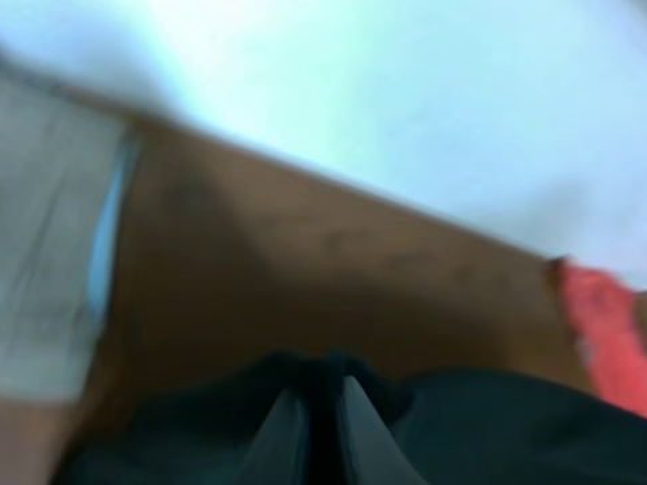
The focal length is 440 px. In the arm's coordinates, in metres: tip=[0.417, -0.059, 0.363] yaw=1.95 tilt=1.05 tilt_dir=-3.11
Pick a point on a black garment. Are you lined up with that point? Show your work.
Black garment: pixel (297, 396)
Going straight down, the gripper lands at: (99, 452)
Gap right in the picture ≈ -0.010 m (measured parallel to the ground, though from here the point appears right of the landing spot)
Gap up in the picture ≈ -0.001 m
Picture right, in the arm's axes = (cos(yaw), sin(yaw)) = (cos(1.95), sin(1.95)) = (-0.370, 0.929)
Picture up, in the arm's axes = (-sin(yaw), cos(yaw)) = (-0.929, -0.370)
Move = gap right × picture right + gap up × picture up = -0.010 × (-0.370, 0.929) + (-0.001) × (-0.929, -0.370) = (0.005, -0.009) m
Goal = tip + move = (0.417, -0.059) + (0.005, -0.009) = (0.422, -0.068) m
Distance to move = √(0.005² + (-0.009)²) = 0.010 m
Lined up (within 0.02 m)? 0.010 < 0.02, so yes
